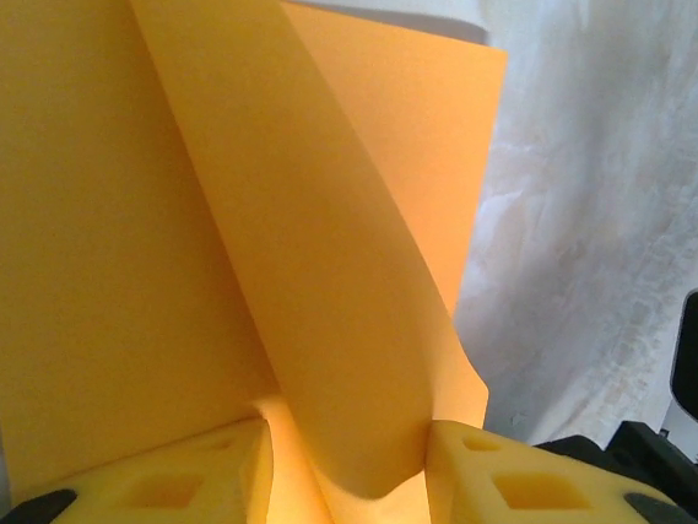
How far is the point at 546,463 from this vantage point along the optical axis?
2.87 inches

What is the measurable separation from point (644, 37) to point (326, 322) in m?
0.17

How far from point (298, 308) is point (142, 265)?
0.02 m

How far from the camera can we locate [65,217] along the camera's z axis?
58 mm

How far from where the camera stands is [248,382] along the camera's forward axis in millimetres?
82

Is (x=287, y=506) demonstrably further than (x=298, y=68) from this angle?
Yes

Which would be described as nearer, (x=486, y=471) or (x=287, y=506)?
(x=486, y=471)

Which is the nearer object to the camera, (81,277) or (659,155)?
(81,277)

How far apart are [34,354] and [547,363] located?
188 millimetres

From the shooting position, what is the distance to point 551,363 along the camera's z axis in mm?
203

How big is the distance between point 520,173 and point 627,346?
218mm

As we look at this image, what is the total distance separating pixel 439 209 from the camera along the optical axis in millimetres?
109

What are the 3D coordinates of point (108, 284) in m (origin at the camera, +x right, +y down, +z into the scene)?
(-0.032, 0.003, 0.064)

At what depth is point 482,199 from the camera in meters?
0.12

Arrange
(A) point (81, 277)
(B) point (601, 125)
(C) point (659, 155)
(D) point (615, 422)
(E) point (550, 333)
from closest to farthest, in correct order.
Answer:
(A) point (81, 277), (B) point (601, 125), (E) point (550, 333), (C) point (659, 155), (D) point (615, 422)

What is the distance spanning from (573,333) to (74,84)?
21.1 cm

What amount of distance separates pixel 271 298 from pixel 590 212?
152mm

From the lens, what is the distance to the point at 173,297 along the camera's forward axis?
0.07 meters

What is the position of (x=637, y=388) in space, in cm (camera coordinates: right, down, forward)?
(21.8, 9.6, 36.3)

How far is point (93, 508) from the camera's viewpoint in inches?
2.34

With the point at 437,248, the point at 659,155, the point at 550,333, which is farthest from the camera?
the point at 659,155

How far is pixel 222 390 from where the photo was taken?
3.14 inches

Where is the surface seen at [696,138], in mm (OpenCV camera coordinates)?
(189, -68, 264)
